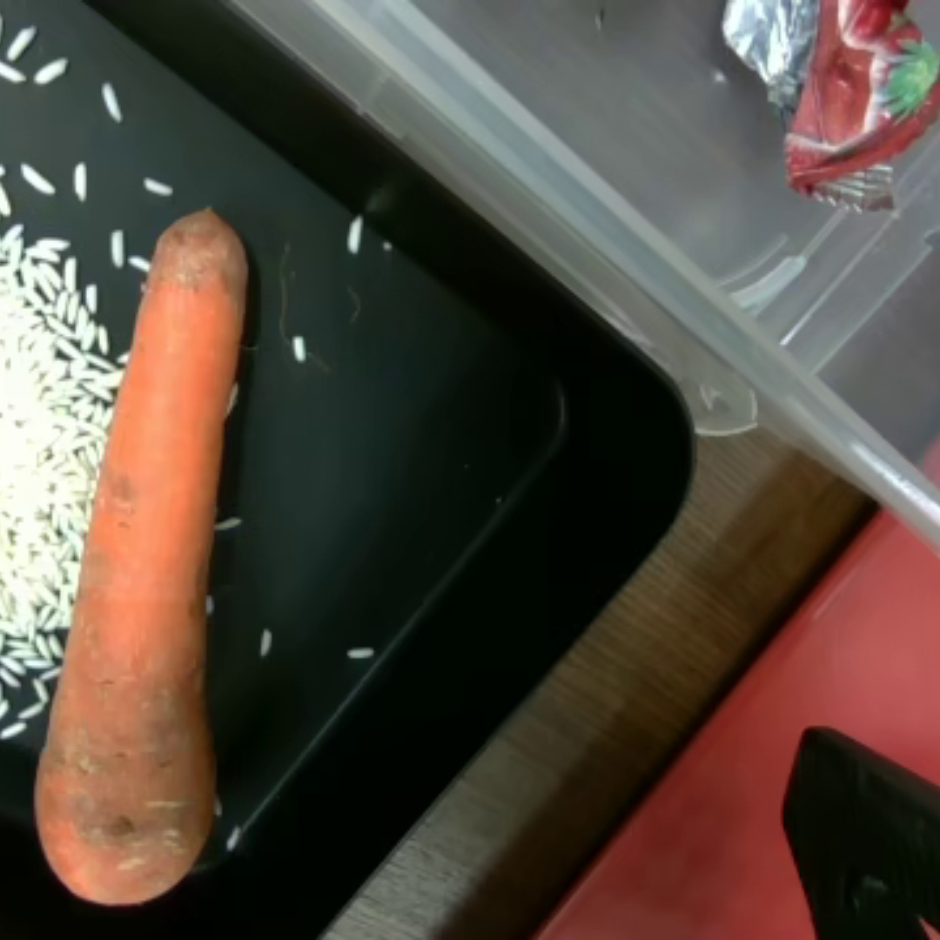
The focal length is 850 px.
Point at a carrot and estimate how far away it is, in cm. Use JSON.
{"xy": [124, 797], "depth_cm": 17.0}
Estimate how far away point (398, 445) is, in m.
0.193
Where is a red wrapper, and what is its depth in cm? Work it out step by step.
Position in the image: (883, 82)
Edges: (805, 87), (938, 116)
Size in the image = √((938 − 805)² + (116 − 87)²) = 136 px
True size ≈ 2.3 cm
Distance = focal length × true size / size in the image = 850 × 2.3 / 136 = 14.4 cm
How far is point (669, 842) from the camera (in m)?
0.252
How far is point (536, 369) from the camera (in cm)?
19.2
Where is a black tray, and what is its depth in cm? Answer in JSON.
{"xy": [460, 458], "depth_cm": 19.7}
